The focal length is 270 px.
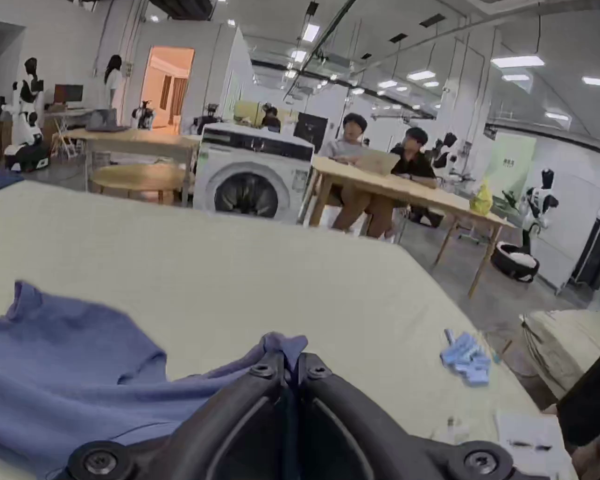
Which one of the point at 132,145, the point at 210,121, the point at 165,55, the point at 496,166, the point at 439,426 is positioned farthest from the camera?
the point at 165,55

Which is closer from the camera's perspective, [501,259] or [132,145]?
[132,145]

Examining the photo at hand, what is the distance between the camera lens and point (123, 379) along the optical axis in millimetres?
273

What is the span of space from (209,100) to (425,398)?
6.38 metres

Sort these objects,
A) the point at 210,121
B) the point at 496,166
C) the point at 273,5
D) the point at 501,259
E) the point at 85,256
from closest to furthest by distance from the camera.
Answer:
the point at 85,256
the point at 210,121
the point at 501,259
the point at 496,166
the point at 273,5

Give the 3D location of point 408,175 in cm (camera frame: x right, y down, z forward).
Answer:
(96.7, -56.9, 220.4)

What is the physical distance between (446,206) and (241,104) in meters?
6.94

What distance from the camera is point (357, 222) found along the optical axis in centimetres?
207.9

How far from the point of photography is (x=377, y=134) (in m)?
7.84

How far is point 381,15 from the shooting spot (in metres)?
5.81

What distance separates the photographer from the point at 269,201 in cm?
143.2

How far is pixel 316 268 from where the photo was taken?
72.3 cm

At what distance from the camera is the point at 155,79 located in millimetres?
5044

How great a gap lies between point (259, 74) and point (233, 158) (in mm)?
8025

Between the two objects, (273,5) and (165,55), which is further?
(273,5)

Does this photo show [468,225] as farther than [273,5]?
No

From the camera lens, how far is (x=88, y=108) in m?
3.91

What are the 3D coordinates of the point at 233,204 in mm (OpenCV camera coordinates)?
(-366, -196, 1417)

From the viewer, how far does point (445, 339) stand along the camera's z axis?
0.55 m

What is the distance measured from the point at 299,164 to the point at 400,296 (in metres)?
0.89

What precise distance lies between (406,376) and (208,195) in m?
1.25

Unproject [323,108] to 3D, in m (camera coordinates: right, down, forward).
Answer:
(0.753, -4.092, 7.626)

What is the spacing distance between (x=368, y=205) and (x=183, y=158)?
4.258 feet
